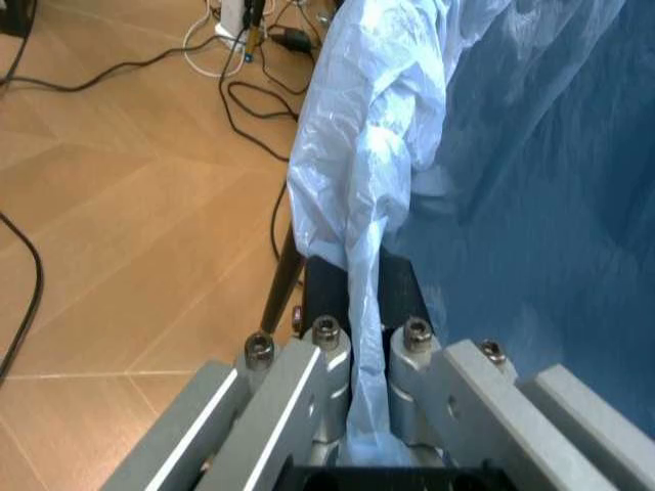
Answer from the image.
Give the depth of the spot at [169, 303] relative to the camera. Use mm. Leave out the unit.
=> 632
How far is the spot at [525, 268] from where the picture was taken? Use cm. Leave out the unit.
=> 18.5
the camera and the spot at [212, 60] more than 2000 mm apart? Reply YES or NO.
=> NO.
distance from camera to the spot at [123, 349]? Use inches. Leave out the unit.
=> 22.4
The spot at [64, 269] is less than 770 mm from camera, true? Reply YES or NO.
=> YES.
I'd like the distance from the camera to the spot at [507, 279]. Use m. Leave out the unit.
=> 0.191
